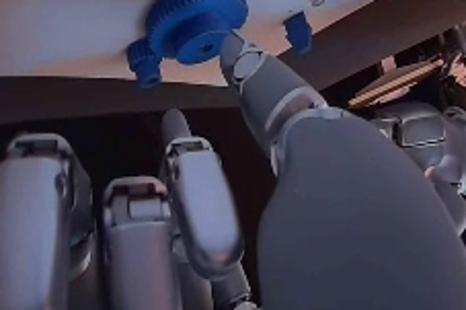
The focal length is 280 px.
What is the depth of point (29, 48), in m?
0.11
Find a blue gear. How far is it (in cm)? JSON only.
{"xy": [191, 23], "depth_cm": 13.9}
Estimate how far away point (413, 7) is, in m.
0.29
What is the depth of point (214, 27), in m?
0.14
